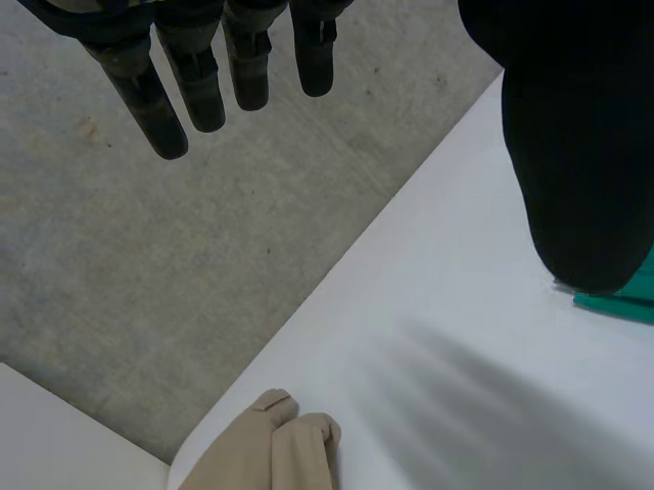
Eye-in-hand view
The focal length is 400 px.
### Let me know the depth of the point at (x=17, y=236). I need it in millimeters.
549

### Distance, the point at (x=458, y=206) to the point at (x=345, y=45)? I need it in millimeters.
355

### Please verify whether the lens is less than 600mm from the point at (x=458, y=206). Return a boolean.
True

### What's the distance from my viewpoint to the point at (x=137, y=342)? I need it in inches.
23.9

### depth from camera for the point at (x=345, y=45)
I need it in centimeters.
65.2

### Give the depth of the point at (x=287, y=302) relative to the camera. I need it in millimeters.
666

